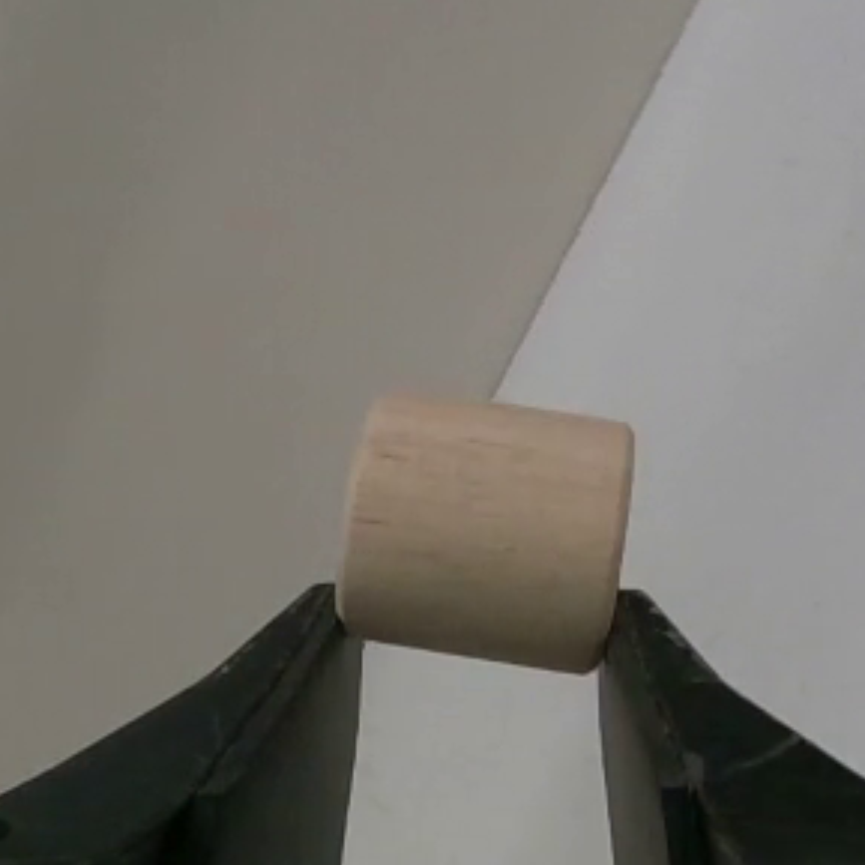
To pick up the pale wooden cylinder at pixel (489, 531), how wide is it across?
Roughly 2.9 cm

